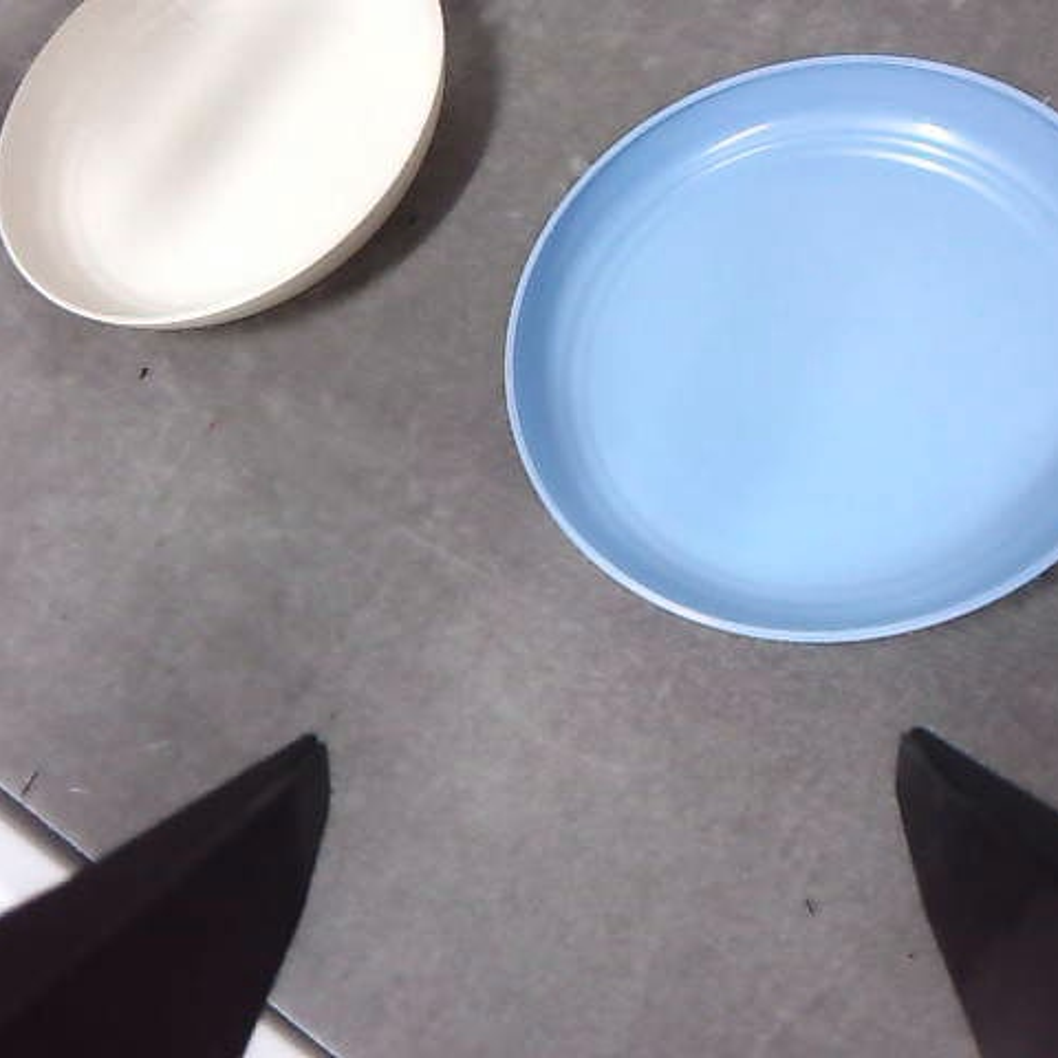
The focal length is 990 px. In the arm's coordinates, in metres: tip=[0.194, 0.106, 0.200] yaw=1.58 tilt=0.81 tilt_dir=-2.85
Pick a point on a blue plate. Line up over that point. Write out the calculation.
Blue plate: pixel (836, 344)
Spot straight below the gripper: (785, 870)
Offset right in the image: about 0.028 m
Offset up in the image: about 0.161 m
Image right, in the arm's axes = (cos(yaw), sin(yaw)) = (cos(1.58), sin(1.58)) = (-0.009, 1.000)
Image up, in the arm's axes = (-sin(yaw), cos(yaw)) = (-1.000, -0.009)
Move = offset right * image right + offset up * image up = 0.028 * (-0.009, 1.000) + 0.161 * (-1.000, -0.009) = (-0.161, 0.027) m
New position = tip + move = (0.194, 0.106) + (-0.161, 0.027) = (0.033, 0.133) m
Length of the move = sqrt((-0.161)^2 + 0.027^2) = 0.163 m
Already lined up (within 0.02 m)? 0.163 >= 0.02, so no
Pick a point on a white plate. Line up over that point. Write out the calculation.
White plate: pixel (219, 144)
Spot straight below the gripper: (785, 870)
Offset right in the image: about -0.213 m
Offset up in the image: about 0.288 m
Image right, in the arm's axes = (cos(yaw), sin(yaw)) = (cos(1.58), sin(1.58)) = (-0.009, 1.000)
Image up, in the arm's axes = (-sin(yaw), cos(yaw)) = (-1.000, -0.009)
Move = offset right * image right + offset up * image up = -0.213 * (-0.009, 1.000) + 0.288 * (-1.000, -0.009) = (-0.286, -0.216) m
New position = tip + move = (0.194, 0.106) + (-0.286, -0.216) = (-0.092, -0.110) m
Length of the move = sqrt((-0.286)^2 + (-0.216)^2) = 0.358 m
Already lined up (within 0.02 m)? 0.358 >= 0.02, so no
